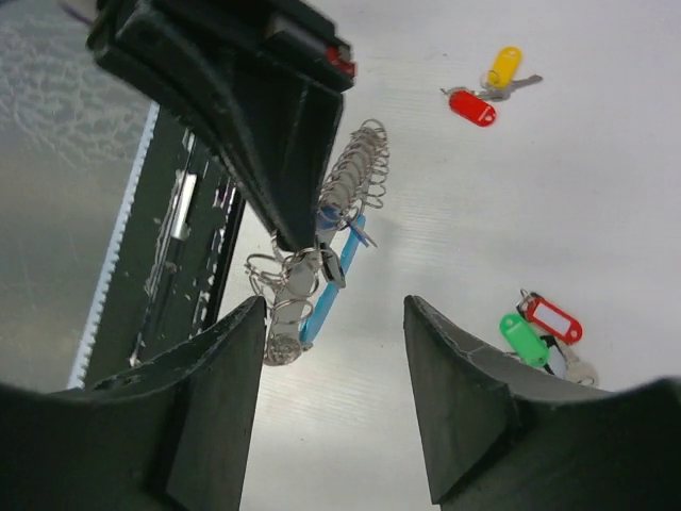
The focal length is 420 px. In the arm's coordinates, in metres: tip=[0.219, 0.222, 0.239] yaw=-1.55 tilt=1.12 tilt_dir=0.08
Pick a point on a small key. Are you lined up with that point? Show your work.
Small key: pixel (580, 372)
Spot straight below the gripper: (369, 334)
Gap right in the image ≈ 0.173 m
Gap up in the image ≈ -0.033 m
Image right, in the arm's axes = (cos(yaw), sin(yaw)) = (cos(-1.55), sin(-1.55)) = (0.021, -1.000)
Image up, in the arm's axes = (-sin(yaw), cos(yaw)) = (1.000, 0.021)
Move = gap right × image right + gap up × image up = 0.173 × (0.021, -1.000) + (-0.033) × (1.000, 0.021) = (-0.029, -0.174) m
Target = tip + move = (0.219, 0.222) + (-0.029, -0.174) = (0.190, 0.048) m
Length of the move = √((-0.029)² + (-0.174)²) = 0.176 m
Lined up (within 0.02 m)? 0.176 ≥ 0.02, so no
